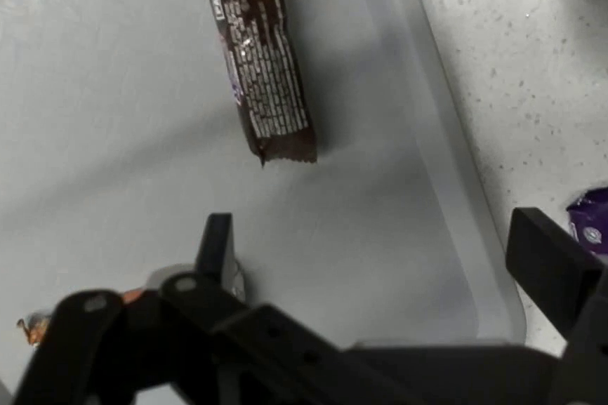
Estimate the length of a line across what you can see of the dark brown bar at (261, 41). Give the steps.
Physical size ≈ 2.9 cm
Endpoints: (223, 52), (289, 34)
Apparent size = √((289 - 223)² + (52 - 34)²) = 68 px
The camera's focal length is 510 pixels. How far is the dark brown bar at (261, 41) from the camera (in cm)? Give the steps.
Distance = focal length × physical size / apparent size = 510 × 2.9 / 68 = 21.8 cm
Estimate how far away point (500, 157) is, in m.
0.274
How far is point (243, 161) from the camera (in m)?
0.260
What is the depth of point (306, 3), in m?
0.238
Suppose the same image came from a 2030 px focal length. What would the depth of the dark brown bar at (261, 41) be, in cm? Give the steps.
Distance = focal length × physical size / apparent size = 2030 × 2.9 / 68 = 86.6 cm
